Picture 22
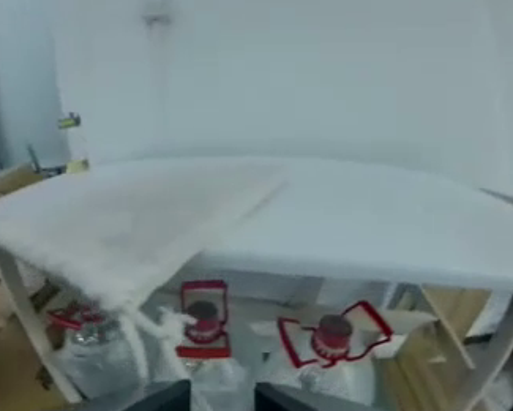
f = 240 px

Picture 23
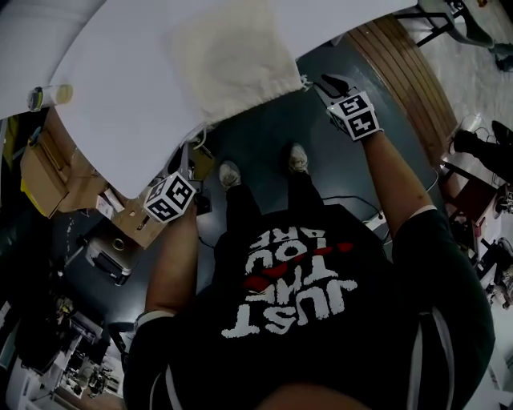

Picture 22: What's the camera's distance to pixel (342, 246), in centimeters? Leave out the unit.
16.4
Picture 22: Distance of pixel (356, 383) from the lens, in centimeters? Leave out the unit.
36.0
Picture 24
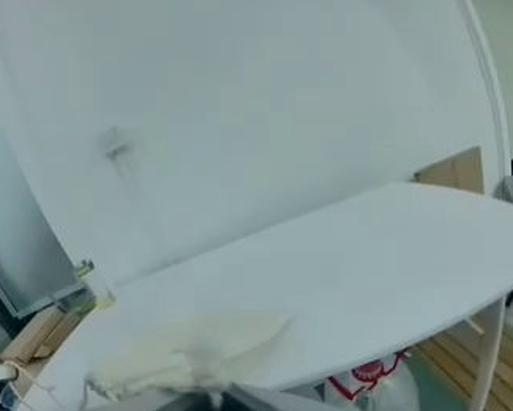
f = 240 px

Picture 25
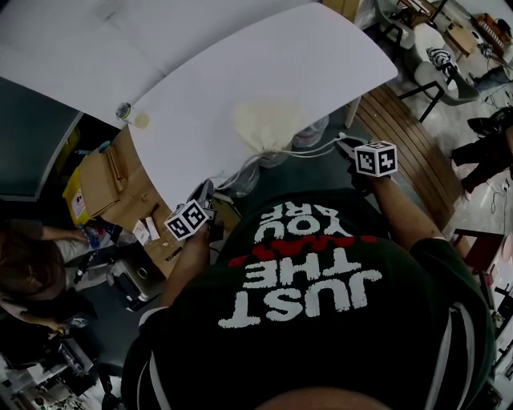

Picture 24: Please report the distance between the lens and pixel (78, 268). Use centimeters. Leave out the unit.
61.2
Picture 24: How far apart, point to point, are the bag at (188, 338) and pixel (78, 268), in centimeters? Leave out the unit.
52.8
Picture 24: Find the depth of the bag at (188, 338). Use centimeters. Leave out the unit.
34.7
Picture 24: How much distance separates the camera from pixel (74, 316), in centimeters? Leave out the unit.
69.2
